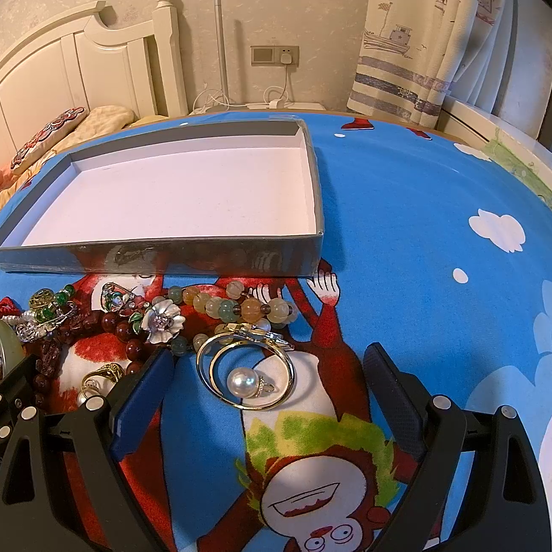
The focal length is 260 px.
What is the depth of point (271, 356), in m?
0.118
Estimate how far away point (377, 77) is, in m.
0.505
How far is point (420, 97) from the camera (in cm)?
38.7
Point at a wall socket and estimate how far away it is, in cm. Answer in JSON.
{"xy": [275, 56], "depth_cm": 69.9}
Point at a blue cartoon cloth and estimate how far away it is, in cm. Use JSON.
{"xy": [450, 265], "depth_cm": 14.8}
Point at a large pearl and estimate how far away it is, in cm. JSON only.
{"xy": [242, 380], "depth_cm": 10.1}
